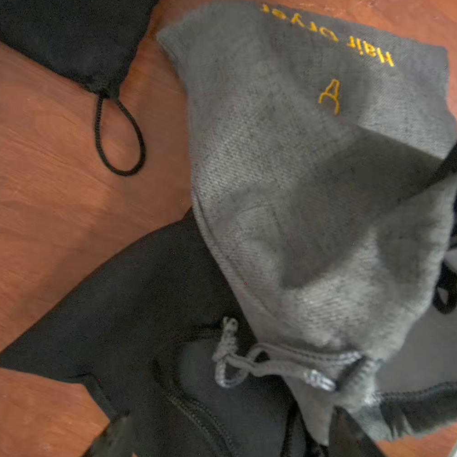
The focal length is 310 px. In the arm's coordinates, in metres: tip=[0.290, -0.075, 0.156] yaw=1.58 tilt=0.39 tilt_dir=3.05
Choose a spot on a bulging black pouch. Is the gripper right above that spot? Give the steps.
Bulging black pouch: at (136, 318)
Where the gripper would land: (226, 299)
Error right in the picture ≈ -0.064 m
Error up in the picture ≈ -0.007 m
Picture right, in the arm's axes = (cos(yaw), sin(yaw)) = (cos(1.58), sin(1.58)) = (-0.009, 1.000)
Picture up, in the arm's axes = (-sin(yaw), cos(yaw)) = (-1.000, -0.009)
Move = error right · picture right + error up · picture up = -0.064 · (-0.009, 1.000) + (-0.007) · (-1.000, -0.009) = (0.008, -0.064) m
Target = tip + move = (0.290, -0.075) + (0.008, -0.064) = (0.298, -0.139) m
Distance to move = √(0.008² + (-0.064)²) = 0.064 m
Lined up (within 0.02 m)? 0.064 ≥ 0.02, so no
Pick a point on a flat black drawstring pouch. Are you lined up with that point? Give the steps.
Flat black drawstring pouch: at (50, 11)
Where the gripper would land: (226, 299)
Error right in the picture ≈ -0.115 m
Error up in the picture ≈ 0.188 m
Picture right, in the arm's axes = (cos(yaw), sin(yaw)) = (cos(1.58), sin(1.58)) = (-0.009, 1.000)
Picture up, in the arm's axes = (-sin(yaw), cos(yaw)) = (-1.000, -0.009)
Move = error right · picture right + error up · picture up = -0.115 · (-0.009, 1.000) + 0.188 · (-1.000, -0.009) = (-0.187, -0.117) m
Target = tip + move = (0.290, -0.075) + (-0.187, -0.117) = (0.103, -0.192) m
Distance to move = √((-0.187)² + (-0.117)²) = 0.221 m
Lined up (within 0.02 m)? 0.221 ≥ 0.02, so no
